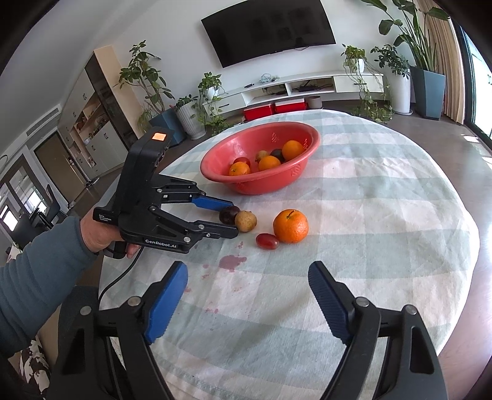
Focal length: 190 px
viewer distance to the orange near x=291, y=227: 19.1 cm
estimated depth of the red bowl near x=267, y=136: 35.2 cm
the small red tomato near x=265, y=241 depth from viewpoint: 20.6 cm
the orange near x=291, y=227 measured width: 3.8 cm
